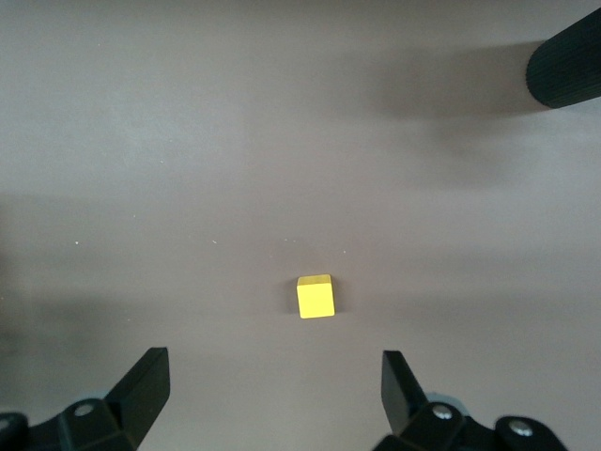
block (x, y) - (x=315, y=298)
